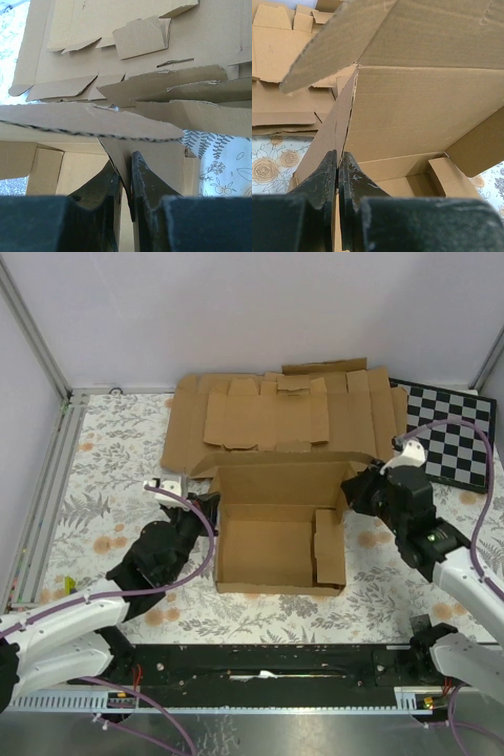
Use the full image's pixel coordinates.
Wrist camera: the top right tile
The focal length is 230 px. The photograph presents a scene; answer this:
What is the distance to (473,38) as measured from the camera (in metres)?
0.148

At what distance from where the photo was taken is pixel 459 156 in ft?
1.199

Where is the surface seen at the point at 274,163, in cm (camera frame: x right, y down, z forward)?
(-15.1, 5.6, 31.1)

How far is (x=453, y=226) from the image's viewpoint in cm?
3.2

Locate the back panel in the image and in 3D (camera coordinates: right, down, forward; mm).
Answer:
[436, 121], at (61, -5, 255)

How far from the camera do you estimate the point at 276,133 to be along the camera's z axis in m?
0.334

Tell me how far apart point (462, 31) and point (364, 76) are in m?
0.062

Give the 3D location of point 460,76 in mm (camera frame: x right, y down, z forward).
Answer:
(63, -39, 188)

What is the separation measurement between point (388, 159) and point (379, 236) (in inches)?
11.21

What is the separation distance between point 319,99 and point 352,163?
0.325 meters

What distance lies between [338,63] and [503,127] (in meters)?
0.273

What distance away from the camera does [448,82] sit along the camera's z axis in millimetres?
189

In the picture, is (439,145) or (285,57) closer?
(439,145)

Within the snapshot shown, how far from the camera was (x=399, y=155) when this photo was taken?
315mm

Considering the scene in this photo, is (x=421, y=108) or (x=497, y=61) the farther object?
(x=421, y=108)

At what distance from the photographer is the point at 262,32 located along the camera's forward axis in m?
0.457

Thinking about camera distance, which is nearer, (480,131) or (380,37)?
(380,37)

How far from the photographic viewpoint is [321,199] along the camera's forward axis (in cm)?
6.9
